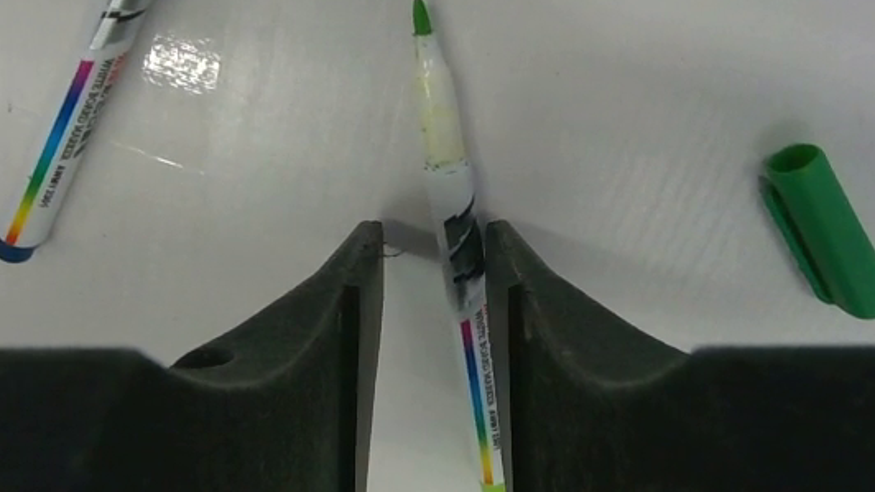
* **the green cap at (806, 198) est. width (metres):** 0.014
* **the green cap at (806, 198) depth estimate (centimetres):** 12.9
